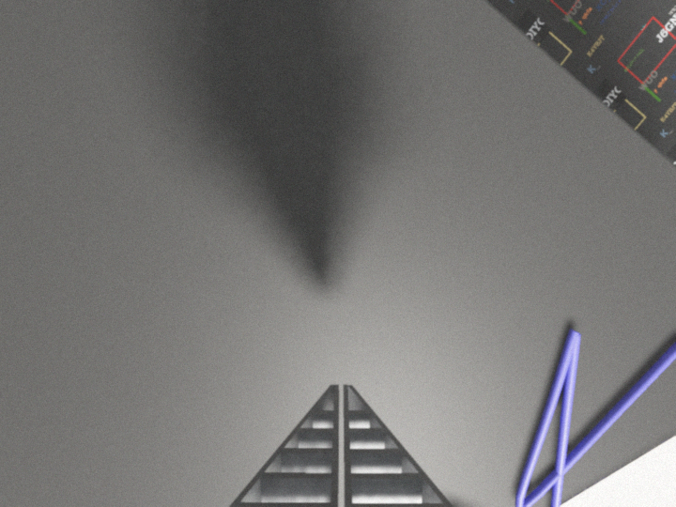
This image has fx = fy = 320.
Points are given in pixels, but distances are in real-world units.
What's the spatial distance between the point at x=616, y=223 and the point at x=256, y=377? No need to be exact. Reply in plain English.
About 182mm, straight-line.
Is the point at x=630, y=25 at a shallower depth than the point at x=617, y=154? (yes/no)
no
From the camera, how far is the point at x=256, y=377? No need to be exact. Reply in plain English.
161mm or so.
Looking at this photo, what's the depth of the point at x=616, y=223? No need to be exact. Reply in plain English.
Roughly 144mm.
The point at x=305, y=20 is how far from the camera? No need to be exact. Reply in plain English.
Maybe 125mm.
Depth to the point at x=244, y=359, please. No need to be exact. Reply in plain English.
About 159mm from the camera.
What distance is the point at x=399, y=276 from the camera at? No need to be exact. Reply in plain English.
It's roughly 149mm from the lens.
